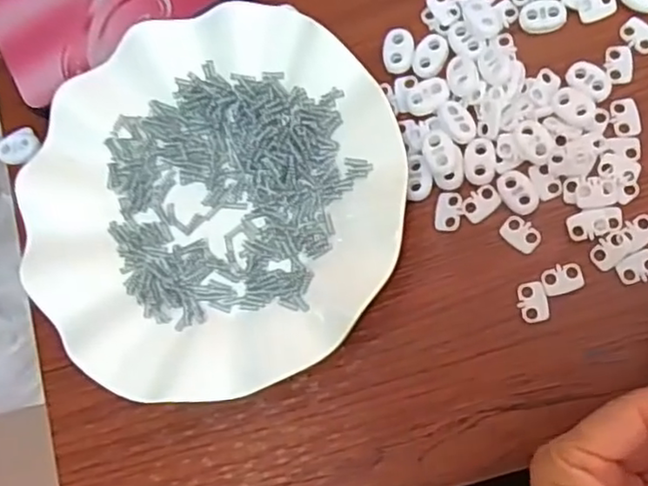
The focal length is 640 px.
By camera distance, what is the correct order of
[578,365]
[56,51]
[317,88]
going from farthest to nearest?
[56,51]
[317,88]
[578,365]

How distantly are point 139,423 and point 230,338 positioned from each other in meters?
0.062

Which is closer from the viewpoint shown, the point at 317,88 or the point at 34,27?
the point at 317,88

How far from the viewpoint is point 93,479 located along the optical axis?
0.328 metres

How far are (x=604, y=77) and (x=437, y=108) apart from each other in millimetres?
81

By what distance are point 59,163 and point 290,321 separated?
145 millimetres

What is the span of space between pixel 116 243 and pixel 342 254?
117mm

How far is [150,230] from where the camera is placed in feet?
1.124

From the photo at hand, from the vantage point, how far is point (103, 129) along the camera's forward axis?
1.160 feet

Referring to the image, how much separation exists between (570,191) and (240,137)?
0.164 meters

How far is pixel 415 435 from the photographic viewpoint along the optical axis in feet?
0.930

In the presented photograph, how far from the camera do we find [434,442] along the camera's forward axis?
11.01 inches

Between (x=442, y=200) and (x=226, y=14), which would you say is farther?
(x=226, y=14)

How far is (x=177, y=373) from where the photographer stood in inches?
12.00

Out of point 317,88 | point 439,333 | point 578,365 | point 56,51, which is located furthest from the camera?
point 56,51

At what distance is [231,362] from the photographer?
30.3cm

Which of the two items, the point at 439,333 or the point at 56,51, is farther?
the point at 56,51

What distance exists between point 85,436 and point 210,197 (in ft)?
0.429

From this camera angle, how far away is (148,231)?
13.51 inches

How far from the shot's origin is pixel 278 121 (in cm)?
32.6

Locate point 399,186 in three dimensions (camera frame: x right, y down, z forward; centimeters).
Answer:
(3.5, -2.5, 29.0)

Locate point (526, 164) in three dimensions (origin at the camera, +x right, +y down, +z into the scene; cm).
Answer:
(9.6, -3.7, 29.3)

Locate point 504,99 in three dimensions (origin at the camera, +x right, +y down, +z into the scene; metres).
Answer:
(0.086, -0.068, 0.298)
